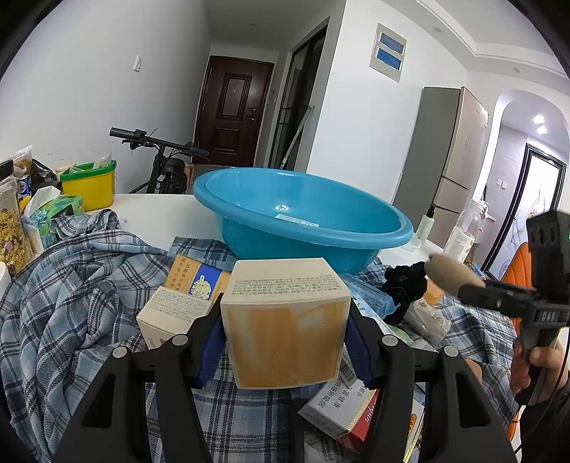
Query: camera to the point at (458, 173) distance pls
(Unit: meters) Format: JSON
Result: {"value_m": 1.293}
Query: whats closer to the camera the point at (298, 298) or the point at (361, 391)
Format: JSON
Result: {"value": "point at (298, 298)"}
Query: Depth to the point at (459, 251), please. (Unit: meters) Format: JSON
Result: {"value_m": 0.396}
Query: Is the separation between the point at (308, 248) and the camera under 0.1 m? Format: JSON
Result: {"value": false}
Query: If I'm looking through this camera, how far away is the point at (338, 280)? (Unit: meters) Format: JSON
Result: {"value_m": 0.106}
Query: Using depth, how far is the point at (459, 251) from the point at (298, 298)? (Unit: meters) Format: JSON
Result: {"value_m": 0.511}
